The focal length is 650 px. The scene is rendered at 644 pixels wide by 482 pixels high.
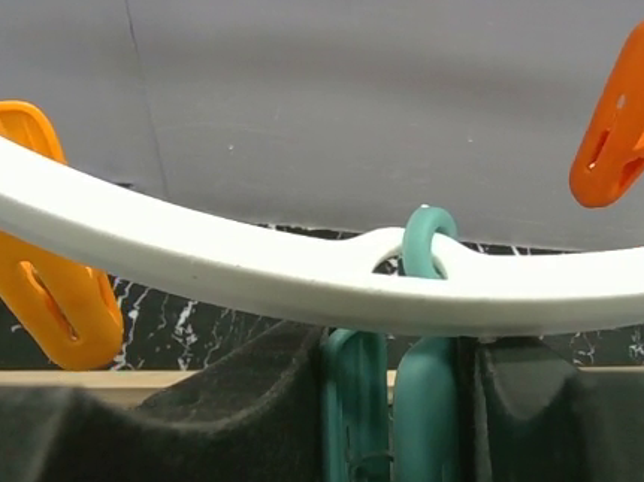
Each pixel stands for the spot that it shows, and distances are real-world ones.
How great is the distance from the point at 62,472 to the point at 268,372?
0.05 metres

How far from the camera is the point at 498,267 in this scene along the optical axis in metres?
0.09

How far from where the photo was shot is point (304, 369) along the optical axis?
8.8 cm

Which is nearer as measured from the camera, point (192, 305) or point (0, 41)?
point (0, 41)

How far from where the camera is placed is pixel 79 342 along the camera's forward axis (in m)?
0.15

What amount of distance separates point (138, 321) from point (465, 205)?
290 mm

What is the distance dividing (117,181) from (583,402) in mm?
608

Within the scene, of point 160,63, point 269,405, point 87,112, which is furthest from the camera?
point 87,112

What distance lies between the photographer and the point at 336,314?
8.8cm

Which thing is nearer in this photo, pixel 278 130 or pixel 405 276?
pixel 405 276

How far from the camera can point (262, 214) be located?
2.006ft

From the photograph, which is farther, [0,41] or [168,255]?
[0,41]

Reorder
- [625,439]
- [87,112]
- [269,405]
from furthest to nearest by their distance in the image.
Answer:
1. [87,112]
2. [269,405]
3. [625,439]

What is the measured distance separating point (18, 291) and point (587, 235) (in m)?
0.54

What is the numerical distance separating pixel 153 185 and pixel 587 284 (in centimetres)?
55.6

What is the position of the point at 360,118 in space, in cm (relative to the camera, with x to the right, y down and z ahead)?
(3.1, -9.6, 50.4)

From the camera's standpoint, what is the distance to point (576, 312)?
0.281 ft

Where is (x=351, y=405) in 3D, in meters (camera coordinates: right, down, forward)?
(0.005, 0.025, 0.100)

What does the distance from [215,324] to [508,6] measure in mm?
339

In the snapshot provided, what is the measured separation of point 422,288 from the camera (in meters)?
0.08

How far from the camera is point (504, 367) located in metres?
0.08

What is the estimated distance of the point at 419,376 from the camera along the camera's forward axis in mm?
85

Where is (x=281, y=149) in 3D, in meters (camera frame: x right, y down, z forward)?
(-0.031, -0.075, 0.544)
